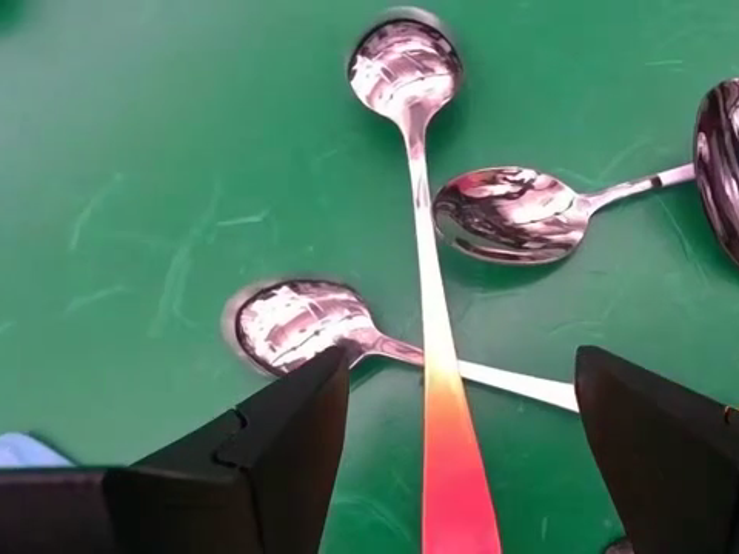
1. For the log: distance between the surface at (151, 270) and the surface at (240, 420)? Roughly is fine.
4 inches.
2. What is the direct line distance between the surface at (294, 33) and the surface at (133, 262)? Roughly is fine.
4 inches.
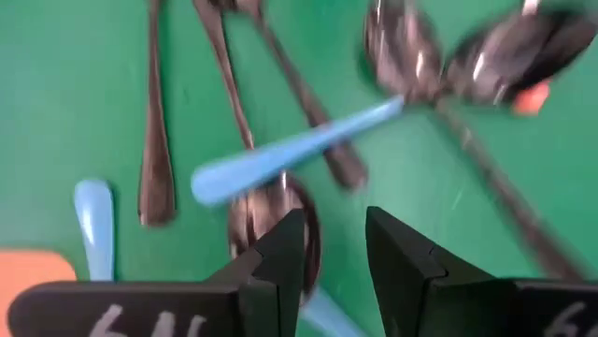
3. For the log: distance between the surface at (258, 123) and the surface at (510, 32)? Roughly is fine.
5 inches.
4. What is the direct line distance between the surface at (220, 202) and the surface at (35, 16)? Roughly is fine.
7 inches.
